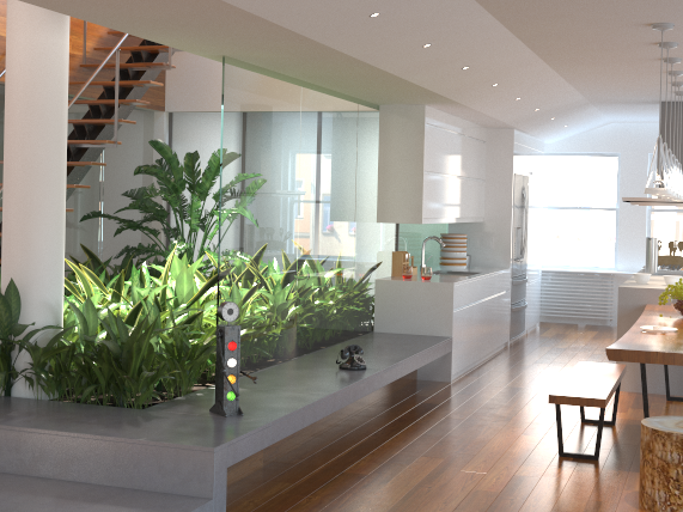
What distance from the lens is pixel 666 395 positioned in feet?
26.5

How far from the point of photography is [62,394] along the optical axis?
18.5ft

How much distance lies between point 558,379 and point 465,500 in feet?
12.9

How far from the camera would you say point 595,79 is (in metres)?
8.78

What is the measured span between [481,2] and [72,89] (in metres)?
4.24

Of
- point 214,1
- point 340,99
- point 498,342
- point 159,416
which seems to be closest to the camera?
point 214,1

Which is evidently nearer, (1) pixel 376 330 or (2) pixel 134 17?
(2) pixel 134 17

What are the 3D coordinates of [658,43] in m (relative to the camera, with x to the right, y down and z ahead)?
(2.05, -1.37, 6.78)

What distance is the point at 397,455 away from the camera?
6120 millimetres

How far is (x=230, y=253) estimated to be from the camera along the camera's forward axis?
624 centimetres

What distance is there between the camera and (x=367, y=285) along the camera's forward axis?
8.72 meters

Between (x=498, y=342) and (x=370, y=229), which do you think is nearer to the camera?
(x=370, y=229)

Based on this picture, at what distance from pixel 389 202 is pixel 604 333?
470 centimetres

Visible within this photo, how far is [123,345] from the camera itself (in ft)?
18.3

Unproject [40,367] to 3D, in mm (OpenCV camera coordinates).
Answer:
(-1573, 582, 5586)

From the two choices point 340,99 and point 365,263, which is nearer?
point 340,99

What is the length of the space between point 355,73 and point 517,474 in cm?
268

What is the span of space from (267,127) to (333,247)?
1.50 m

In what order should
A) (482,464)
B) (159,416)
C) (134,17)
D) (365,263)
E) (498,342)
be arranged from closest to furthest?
(134,17) → (159,416) → (482,464) → (365,263) → (498,342)

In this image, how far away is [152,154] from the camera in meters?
10.2

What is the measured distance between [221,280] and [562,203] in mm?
8190

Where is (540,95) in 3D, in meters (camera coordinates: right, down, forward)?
(1.75, -1.42, 9.26)

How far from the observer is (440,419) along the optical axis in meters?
7.17
